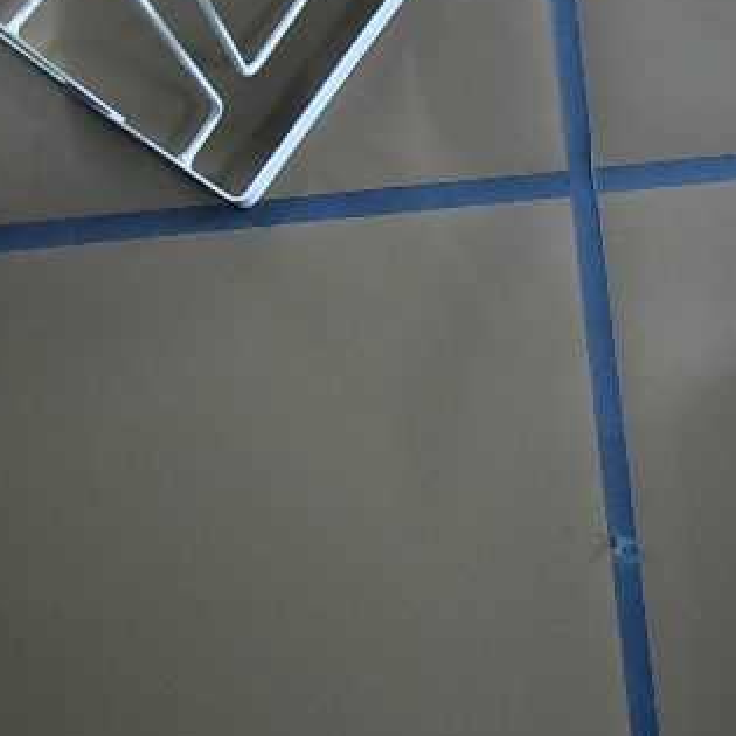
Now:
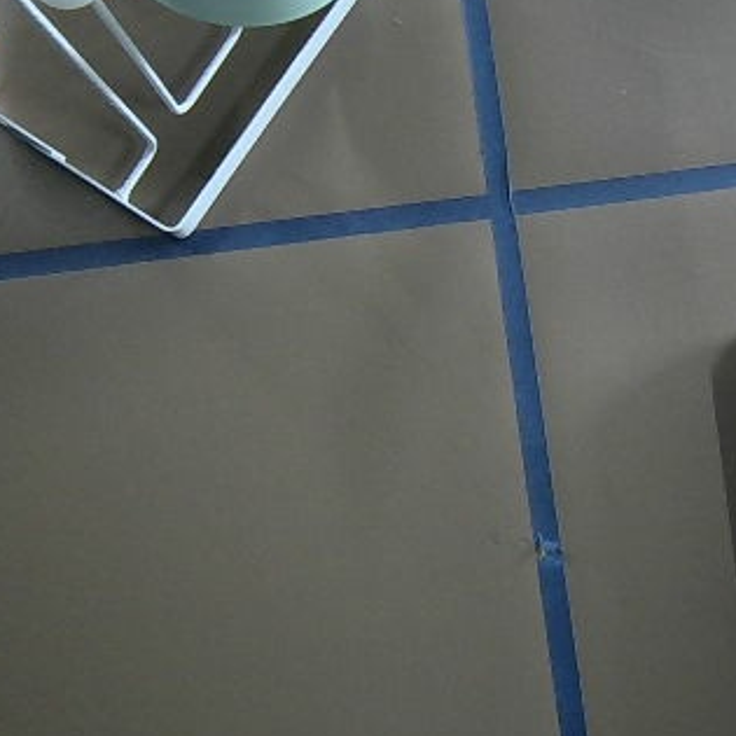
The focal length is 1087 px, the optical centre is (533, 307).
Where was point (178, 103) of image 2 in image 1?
[246, 64]
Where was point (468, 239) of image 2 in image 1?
[547, 217]
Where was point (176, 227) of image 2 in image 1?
[240, 196]
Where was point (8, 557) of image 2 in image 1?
[59, 538]
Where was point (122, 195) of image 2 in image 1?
[184, 160]
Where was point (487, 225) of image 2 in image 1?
[567, 203]
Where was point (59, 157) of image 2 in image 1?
[118, 118]
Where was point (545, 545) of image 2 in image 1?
[621, 542]
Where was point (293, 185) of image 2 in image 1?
[363, 155]
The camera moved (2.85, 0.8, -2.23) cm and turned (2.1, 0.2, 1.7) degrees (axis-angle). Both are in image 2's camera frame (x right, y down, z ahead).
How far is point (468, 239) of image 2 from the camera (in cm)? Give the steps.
Same point in image 1: (547, 217)
Lens distortion: small
Without the rotation = (547, 217) rotated by (-2.1, -0.2, -1.7) degrees = (541, 257)
Disparity in x = 541 - 468 = 73 px
Pixels from centre = 541 - 533 = 8 px
Depth = (focal length * move right - pixels from centre * move ahead) / disparity = (1087 * 2.85 - 8 * (-2.23)) / 73 = (3097.95 - (-17.84)) / 73 = 3115.79 / 73 = 42.7 cm
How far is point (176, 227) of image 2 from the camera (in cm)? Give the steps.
Same point in image 1: (240, 196)
Lens distortion: small
Without the rotation = (240, 196) rotated by (-2.1, -0.2, -1.7) degrees = (234, 245)
Disparity in x = 234 - 176 = 58 px
Pixels from centre = 234 - 533 = -299 px
Depth = (focal length * move right - pixels from centre * move ahead) / disparity = (1087 * 2.85 - (-299) * (-2.23)) / 58 = (3097.95 - 666.77) / 58 = 2431.18 / 58 = 41.9 cm
